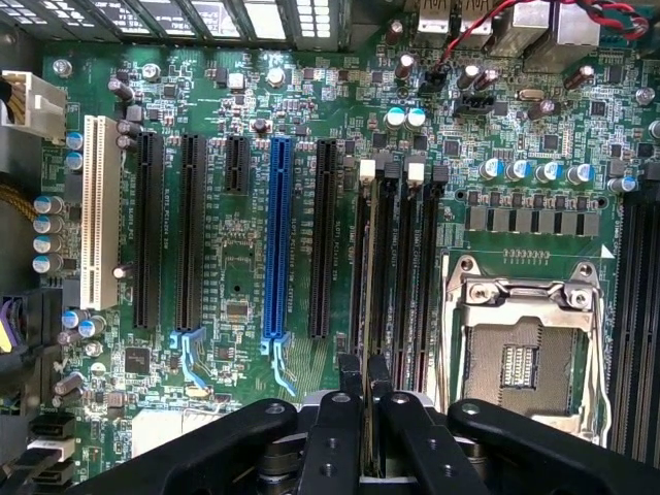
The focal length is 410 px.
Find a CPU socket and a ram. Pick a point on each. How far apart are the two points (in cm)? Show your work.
CPU socket: at (521, 352), depth ≈ 18.8 cm
Ram: at (368, 310), depth ≈ 18.4 cm
Difference in the image plane ≈ 7.5 cm
Depth difference = 18.8 - 18.4 = 0.4 cm
Distance = √(difference in the image plane² + depth difference²) = √(7.5² + 0.4²) = 7.5 cm
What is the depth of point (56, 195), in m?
0.190
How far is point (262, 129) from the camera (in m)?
0.187
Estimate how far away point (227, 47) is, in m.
0.187
